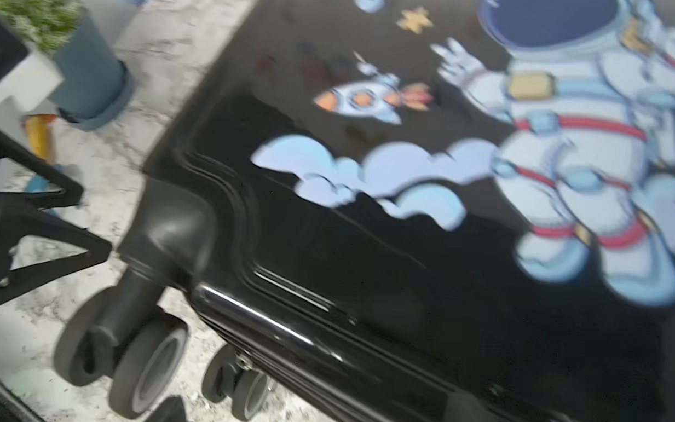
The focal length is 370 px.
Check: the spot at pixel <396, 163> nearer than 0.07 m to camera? nope
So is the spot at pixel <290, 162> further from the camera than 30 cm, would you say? nope
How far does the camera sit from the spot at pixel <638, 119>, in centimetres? Its depth is about 17.6 cm.
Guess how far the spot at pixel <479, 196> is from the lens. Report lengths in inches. The camera is 6.6 in from the spot at pixel <479, 196>.
